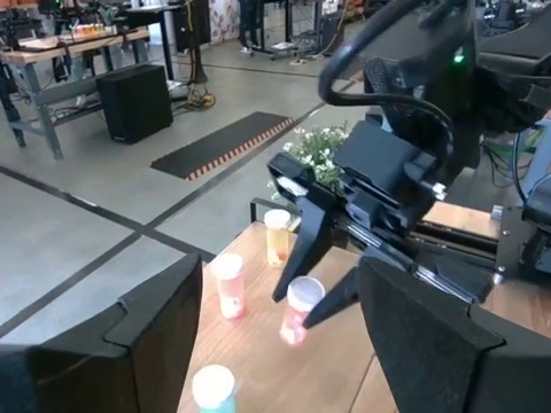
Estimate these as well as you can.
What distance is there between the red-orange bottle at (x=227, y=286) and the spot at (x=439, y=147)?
approx. 0.20m
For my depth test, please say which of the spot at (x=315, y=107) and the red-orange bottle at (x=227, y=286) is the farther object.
the spot at (x=315, y=107)
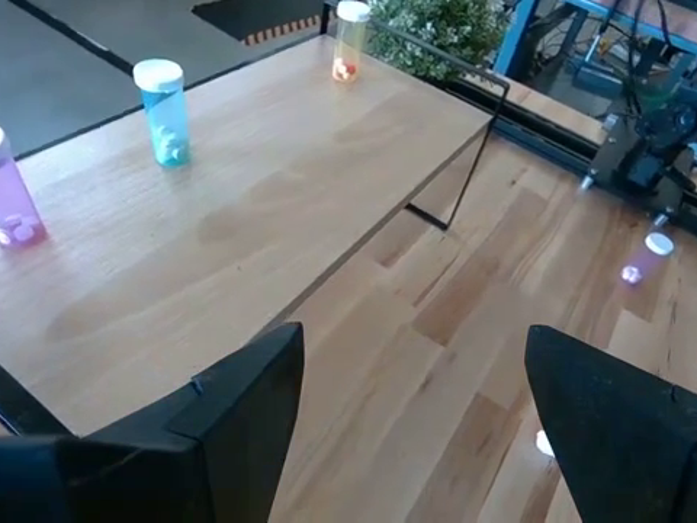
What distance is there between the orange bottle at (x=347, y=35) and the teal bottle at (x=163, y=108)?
approx. 0.19m
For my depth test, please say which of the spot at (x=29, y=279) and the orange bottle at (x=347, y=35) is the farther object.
the orange bottle at (x=347, y=35)
